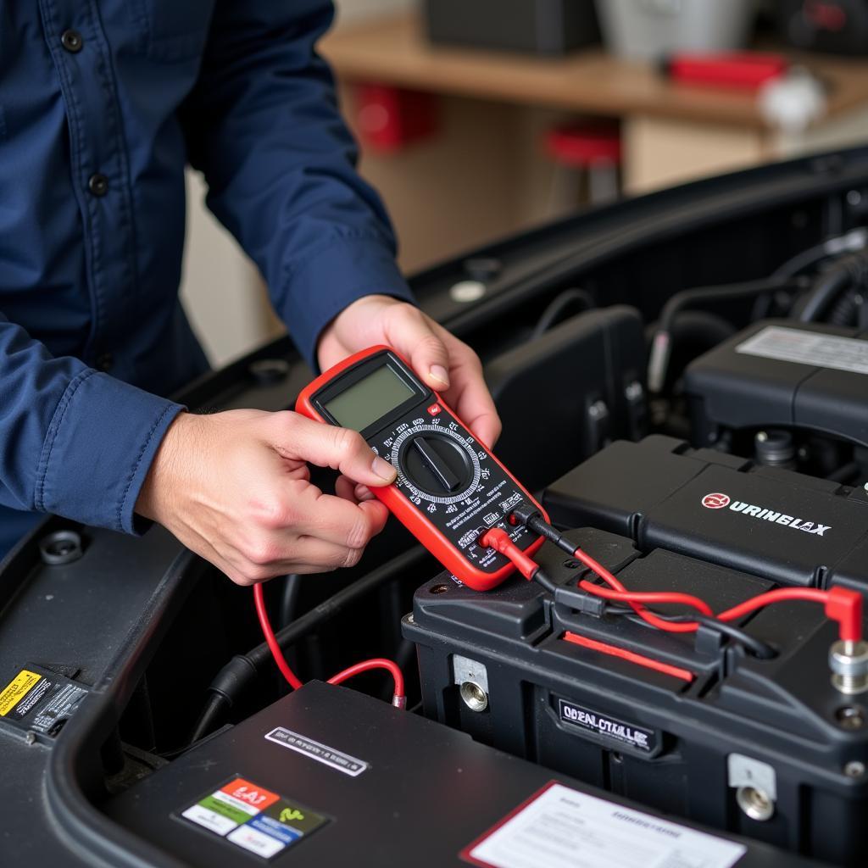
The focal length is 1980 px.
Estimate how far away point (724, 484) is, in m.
1.266
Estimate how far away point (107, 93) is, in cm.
141.5
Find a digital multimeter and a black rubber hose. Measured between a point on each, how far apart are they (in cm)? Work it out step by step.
Digital multimeter: at (425, 463), depth ~ 122.6 cm
Black rubber hose: at (289, 638), depth ~ 126.3 cm
Offset in the image plane ~ 14.2 cm
Depth offset = 126.3 - 122.6 = 3.7 cm
Distance = sqrt(offset in the image plane**2 + depth offset**2) = sqrt(14.2**2 + 3.7**2) = 14.7 cm
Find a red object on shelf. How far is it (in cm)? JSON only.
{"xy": [726, 69], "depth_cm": 279.6}
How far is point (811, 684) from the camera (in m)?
1.049
